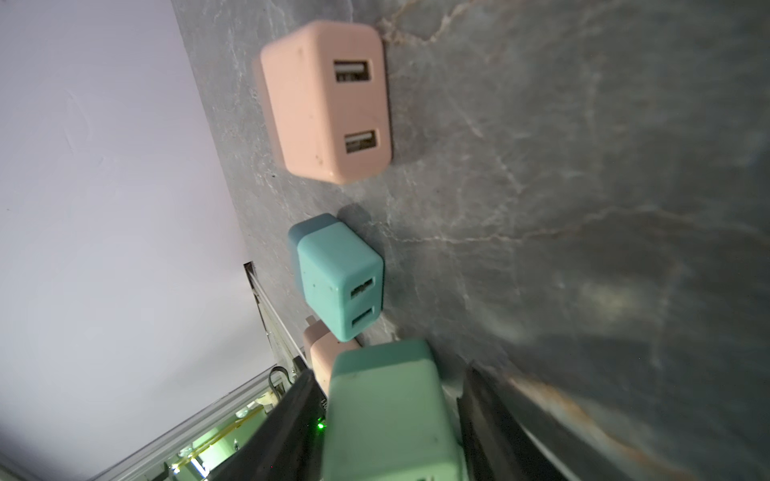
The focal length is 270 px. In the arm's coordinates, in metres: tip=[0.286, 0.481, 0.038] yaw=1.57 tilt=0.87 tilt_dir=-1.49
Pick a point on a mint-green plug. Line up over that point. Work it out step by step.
Mint-green plug: pixel (388, 411)
Going straight down, the gripper lands at: (387, 389)
Gap right in the picture ~ 0.006 m
Gap up in the picture ~ 0.002 m
Picture right, in the arm's axes = (cos(yaw), sin(yaw)) = (cos(1.57), sin(1.57)) = (0.001, 1.000)
Picture up, in the arm's axes = (-sin(yaw), cos(yaw)) = (-1.000, 0.001)
Move = gap right * picture right + gap up * picture up = 0.006 * (0.001, 1.000) + 0.002 * (-1.000, 0.001) = (-0.002, 0.006) m
Target = tip + move = (0.286, 0.481) + (-0.002, 0.006) = (0.284, 0.487) m
Length of the move = sqrt((-0.002)**2 + 0.006**2) = 0.006 m
Lined up to begin with (within 0.02 m)? 0.006 < 0.02, so yes
